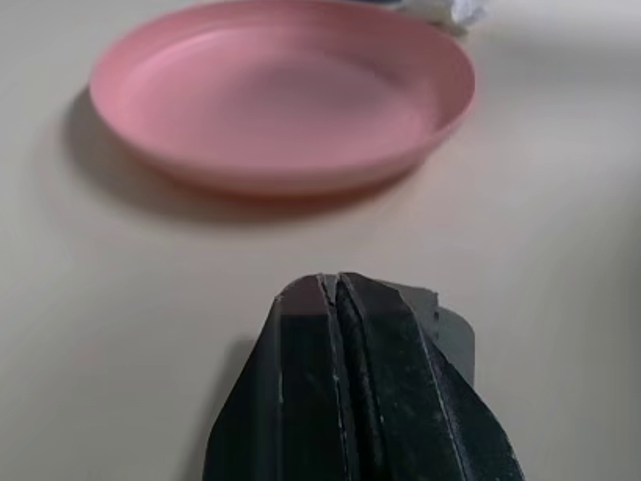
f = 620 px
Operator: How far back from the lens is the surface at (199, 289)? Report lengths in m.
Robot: approx. 0.223 m
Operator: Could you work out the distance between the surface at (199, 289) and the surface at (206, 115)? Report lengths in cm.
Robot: approx. 12.3 cm
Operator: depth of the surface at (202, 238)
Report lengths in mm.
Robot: approx. 244 mm
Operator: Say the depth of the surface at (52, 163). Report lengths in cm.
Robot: approx. 27.6 cm
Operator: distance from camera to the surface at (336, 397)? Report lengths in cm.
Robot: approx. 6.6 cm
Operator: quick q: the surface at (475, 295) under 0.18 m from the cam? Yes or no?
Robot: no
